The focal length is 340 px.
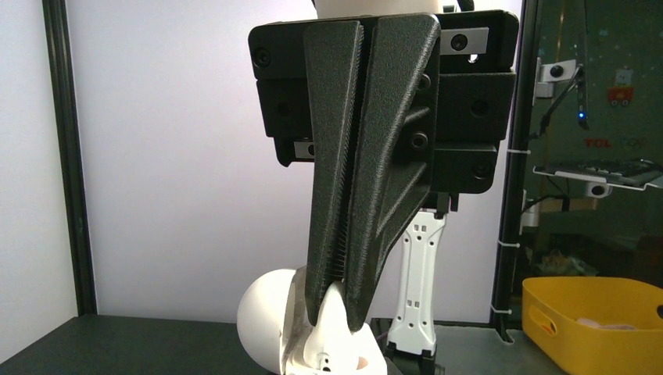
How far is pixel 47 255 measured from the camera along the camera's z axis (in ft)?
2.467

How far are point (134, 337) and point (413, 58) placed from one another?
2.820 feet

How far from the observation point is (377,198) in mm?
90

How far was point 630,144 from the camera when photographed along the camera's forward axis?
2029 millimetres

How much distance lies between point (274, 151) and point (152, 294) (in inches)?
19.02

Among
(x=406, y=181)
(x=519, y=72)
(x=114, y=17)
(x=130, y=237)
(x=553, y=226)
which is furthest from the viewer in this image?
(x=553, y=226)

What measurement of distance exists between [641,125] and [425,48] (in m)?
2.669

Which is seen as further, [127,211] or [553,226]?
[553,226]

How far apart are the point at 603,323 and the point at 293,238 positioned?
760mm

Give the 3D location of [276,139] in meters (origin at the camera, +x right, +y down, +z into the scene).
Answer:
(-0.027, -0.023, 0.157)

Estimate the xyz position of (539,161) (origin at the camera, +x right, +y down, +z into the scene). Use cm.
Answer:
(43.1, -6.1, 70.9)

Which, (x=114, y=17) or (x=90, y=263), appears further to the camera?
(x=90, y=263)

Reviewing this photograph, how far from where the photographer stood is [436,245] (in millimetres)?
466

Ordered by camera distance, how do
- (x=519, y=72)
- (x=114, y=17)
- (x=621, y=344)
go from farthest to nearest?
1. (x=114, y=17)
2. (x=519, y=72)
3. (x=621, y=344)

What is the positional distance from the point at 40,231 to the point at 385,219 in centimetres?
91.7

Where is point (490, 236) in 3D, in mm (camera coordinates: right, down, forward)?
(359, 106, 780)

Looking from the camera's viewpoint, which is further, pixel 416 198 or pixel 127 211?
pixel 127 211

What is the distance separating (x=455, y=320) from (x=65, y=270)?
0.943 metres

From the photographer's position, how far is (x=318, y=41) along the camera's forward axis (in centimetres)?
10.7

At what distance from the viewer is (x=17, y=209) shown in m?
0.684

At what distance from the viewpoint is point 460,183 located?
0.139 metres

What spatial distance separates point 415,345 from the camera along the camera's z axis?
1.515ft

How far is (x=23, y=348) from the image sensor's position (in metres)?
0.707
